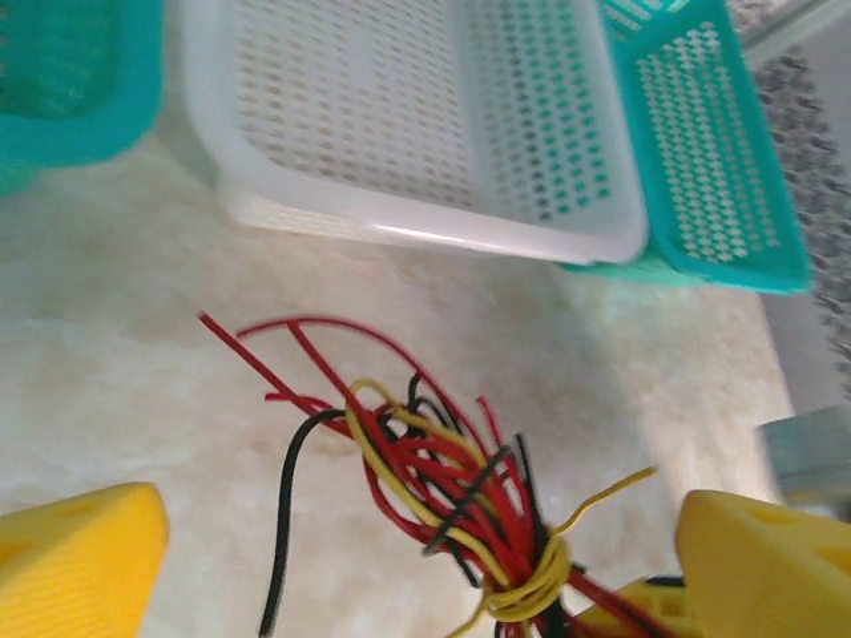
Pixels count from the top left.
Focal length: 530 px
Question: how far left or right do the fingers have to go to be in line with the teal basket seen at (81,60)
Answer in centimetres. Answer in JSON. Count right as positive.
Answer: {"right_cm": -12.5}

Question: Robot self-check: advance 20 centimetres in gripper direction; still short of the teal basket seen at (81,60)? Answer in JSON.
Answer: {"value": false}

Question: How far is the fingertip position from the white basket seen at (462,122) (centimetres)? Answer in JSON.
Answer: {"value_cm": 35.7}

